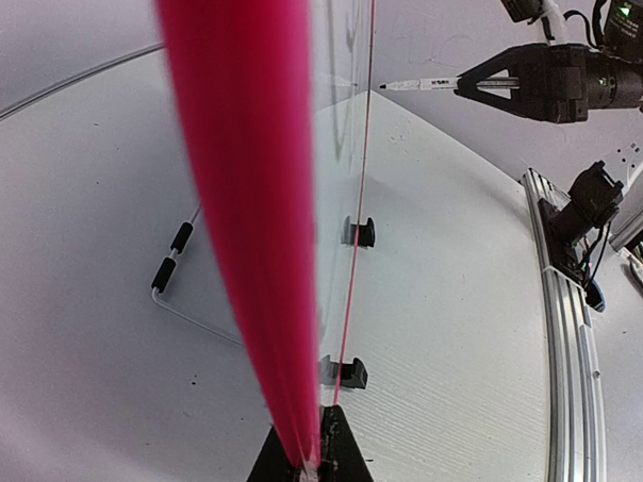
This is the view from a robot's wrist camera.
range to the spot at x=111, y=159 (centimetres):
31.6
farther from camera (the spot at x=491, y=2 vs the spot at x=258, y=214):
spot at x=491, y=2
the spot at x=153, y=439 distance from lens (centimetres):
18.9
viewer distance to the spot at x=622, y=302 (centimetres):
53.6
